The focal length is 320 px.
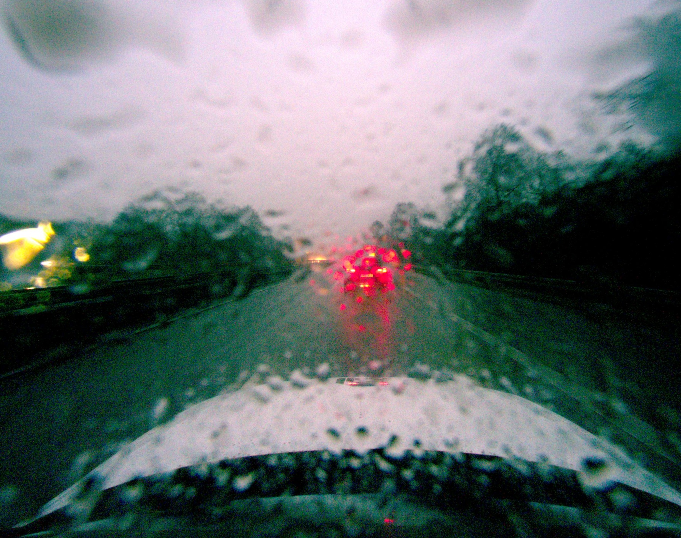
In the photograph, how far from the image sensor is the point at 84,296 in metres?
8.15

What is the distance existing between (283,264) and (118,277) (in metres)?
38.2

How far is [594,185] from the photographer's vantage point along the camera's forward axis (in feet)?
45.8

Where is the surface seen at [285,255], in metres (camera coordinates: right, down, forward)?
(-7.97, -2.05, 47.69)

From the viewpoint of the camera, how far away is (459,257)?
40.7 meters

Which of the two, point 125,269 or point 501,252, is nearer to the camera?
point 125,269

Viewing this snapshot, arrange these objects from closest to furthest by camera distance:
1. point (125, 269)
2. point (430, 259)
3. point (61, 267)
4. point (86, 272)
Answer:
point (61, 267), point (86, 272), point (125, 269), point (430, 259)

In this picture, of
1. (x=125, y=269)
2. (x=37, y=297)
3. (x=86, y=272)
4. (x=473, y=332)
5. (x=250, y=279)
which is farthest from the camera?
(x=250, y=279)

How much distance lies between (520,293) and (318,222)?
3762 cm

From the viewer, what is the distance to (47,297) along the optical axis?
7.16 metres

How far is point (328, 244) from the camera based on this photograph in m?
48.2

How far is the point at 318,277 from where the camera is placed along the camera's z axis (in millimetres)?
48145

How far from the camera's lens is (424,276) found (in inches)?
1837

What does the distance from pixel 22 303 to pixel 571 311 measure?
13.3m

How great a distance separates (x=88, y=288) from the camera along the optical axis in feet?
27.1

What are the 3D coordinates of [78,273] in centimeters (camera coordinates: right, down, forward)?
(-648, 10, 824)

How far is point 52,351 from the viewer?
19.7ft

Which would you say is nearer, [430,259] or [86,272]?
[86,272]

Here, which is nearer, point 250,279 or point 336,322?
point 336,322

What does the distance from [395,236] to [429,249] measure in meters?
5.44

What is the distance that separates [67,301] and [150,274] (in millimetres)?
3535

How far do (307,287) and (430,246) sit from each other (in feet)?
63.5

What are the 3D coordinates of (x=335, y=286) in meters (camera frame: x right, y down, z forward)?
(-0.14, 0.64, 11.75)
